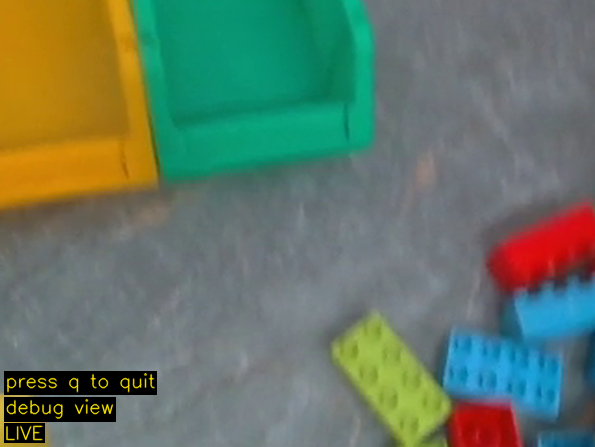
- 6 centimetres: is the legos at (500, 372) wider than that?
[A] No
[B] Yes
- A
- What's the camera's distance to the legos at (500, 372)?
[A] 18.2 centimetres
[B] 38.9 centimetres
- B
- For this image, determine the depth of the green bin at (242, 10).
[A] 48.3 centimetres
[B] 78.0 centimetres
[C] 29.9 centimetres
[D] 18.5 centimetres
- A
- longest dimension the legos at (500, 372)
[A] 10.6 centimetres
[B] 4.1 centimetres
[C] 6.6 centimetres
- C
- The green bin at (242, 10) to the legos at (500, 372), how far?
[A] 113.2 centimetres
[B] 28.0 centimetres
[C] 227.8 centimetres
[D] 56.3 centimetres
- B
